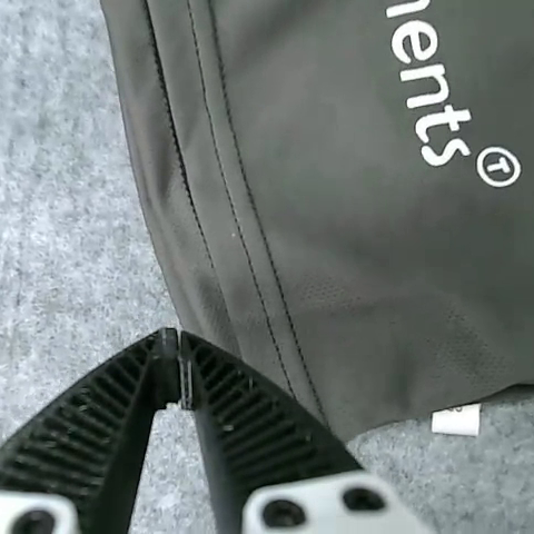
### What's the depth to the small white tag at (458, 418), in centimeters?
15.4 centimeters

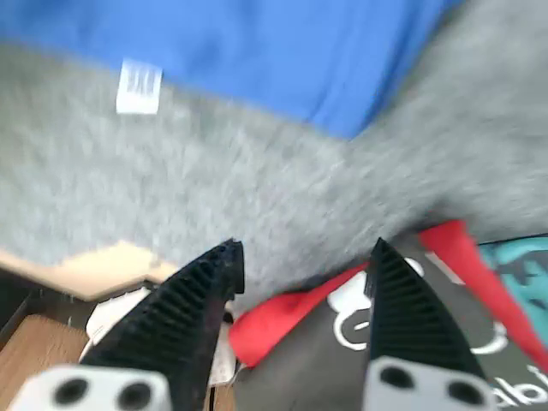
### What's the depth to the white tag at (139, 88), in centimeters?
17.2 centimeters

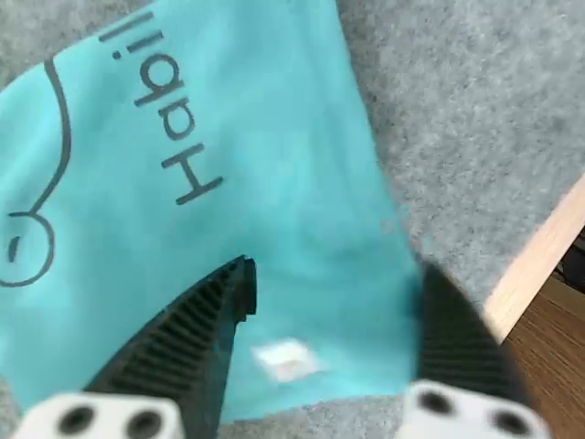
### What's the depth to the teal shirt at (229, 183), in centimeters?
14.3 centimeters

